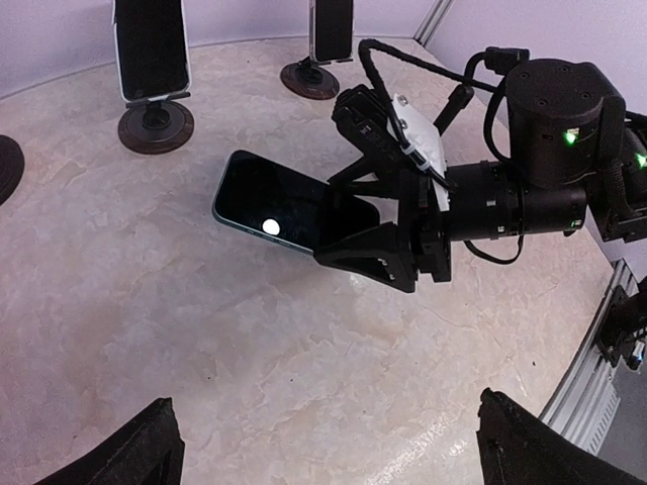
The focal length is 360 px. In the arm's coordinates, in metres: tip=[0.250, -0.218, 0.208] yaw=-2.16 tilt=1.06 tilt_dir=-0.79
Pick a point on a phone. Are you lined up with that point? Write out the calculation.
Phone: at (268, 201)
Spot straight below the gripper: (247, 436)
Offset right in the image ~ -0.007 m (measured in the arm's xy plane; from this camera angle, the point appears right of the landing spot)
Offset up in the image ~ 0.170 m
Image right, in the arm's axes = (cos(yaw), sin(yaw)) = (cos(-2.16), sin(-2.16)) = (-0.556, -0.831)
Image up, in the arm's axes = (-sin(yaw), cos(yaw)) = (0.831, -0.556)
Move = offset right * image right + offset up * image up = -0.007 * (-0.556, -0.831) + 0.170 * (0.831, -0.556) = (0.145, -0.089) m
New position = tip + move = (0.250, -0.218) + (0.145, -0.089) = (0.395, -0.307) m
Length of the move = sqrt(0.145**2 + (-0.089)**2) = 0.170 m
Lined up (within 0.02 m)? 0.170 >= 0.02, so no
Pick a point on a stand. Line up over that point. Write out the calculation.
Stand: at (154, 126)
Spot straight below the gripper: (247, 436)
Offset right in the image ~ -0.143 m
Offset up in the image ~ 0.305 m
Image right, in the arm's axes = (cos(yaw), sin(yaw)) = (cos(-2.16), sin(-2.16)) = (-0.556, -0.831)
Image up, in the arm's axes = (-sin(yaw), cos(yaw)) = (0.831, -0.556)
Move = offset right * image right + offset up * image up = -0.143 * (-0.556, -0.831) + 0.305 * (0.831, -0.556) = (0.333, -0.051) m
New position = tip + move = (0.250, -0.218) + (0.333, -0.051) = (0.583, -0.269) m
Length of the move = sqrt(0.333**2 + (-0.051)**2) = 0.337 m
Lined up to begin with (within 0.02 m)? 0.337 >= 0.02, so no
